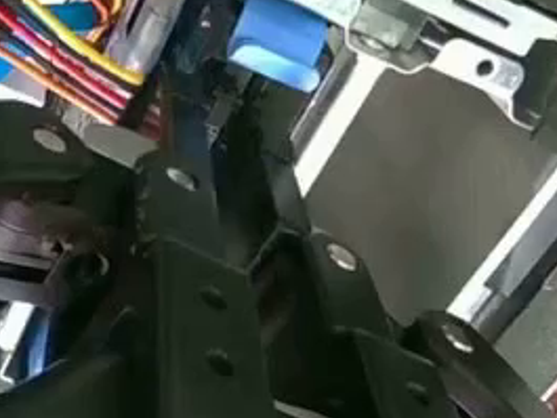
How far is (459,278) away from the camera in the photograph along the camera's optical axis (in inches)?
7.04

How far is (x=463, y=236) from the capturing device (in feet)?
0.659

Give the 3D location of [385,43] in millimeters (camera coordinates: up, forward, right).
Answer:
(31, 157, 19)

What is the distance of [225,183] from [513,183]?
2.60 inches

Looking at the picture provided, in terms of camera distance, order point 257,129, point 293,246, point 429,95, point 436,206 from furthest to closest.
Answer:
1. point 429,95
2. point 436,206
3. point 257,129
4. point 293,246

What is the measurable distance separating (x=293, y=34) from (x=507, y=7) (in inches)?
1.39

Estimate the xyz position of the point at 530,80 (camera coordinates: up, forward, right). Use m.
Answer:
(0.023, 0.157, 0.045)

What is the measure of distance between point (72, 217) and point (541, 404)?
67 mm

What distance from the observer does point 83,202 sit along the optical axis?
0.112 meters

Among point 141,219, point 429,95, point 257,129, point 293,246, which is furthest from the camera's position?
point 429,95

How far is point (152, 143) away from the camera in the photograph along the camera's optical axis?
0.427ft

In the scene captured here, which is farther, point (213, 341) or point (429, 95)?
point (429, 95)

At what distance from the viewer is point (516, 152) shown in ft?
0.618

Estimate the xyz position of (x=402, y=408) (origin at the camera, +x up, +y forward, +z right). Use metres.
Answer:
(-0.021, 0.093, 0.013)

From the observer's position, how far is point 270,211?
0.451 ft

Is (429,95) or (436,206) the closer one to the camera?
(436,206)

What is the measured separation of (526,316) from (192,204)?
0.274 ft

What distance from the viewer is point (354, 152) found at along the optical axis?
291 millimetres

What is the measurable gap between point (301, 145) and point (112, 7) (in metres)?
0.061

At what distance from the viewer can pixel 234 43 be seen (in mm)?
146

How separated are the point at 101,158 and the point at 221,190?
3.7 centimetres

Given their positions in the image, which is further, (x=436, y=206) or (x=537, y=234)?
(x=436, y=206)

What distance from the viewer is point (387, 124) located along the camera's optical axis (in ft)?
0.903
